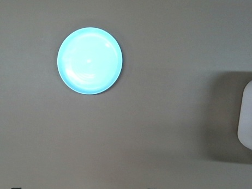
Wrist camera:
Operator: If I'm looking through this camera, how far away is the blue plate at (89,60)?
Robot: 23.9 inches.
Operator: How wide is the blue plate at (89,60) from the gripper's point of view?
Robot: 7.4 inches.
